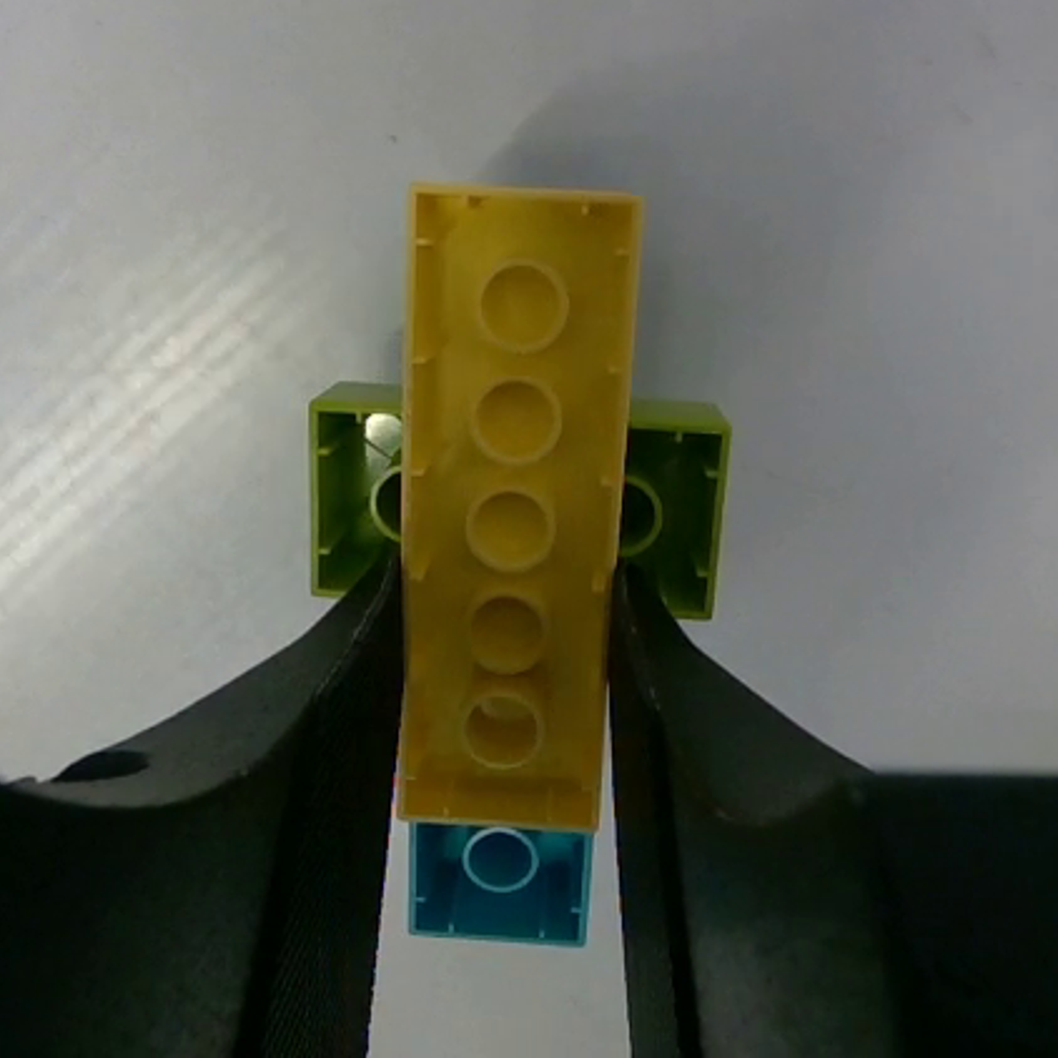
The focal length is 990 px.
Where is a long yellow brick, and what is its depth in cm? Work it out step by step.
Pixel: (515, 507)
Edges: (498, 820), (527, 192)
Size in pixels = √((527 − 498)² + (820 − 192)²) = 629 px
True size ≈ 8.9 cm
Depth = focal length × true size ÷ size in pixels = 990 × 8.9 ÷ 629 = 14.0 cm
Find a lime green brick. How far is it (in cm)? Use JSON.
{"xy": [683, 512], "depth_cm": 15.4}
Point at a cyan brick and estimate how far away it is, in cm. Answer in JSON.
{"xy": [497, 878], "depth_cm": 16.0}
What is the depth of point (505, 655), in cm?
14.0
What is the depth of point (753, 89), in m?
0.173
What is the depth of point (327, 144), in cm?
17.0
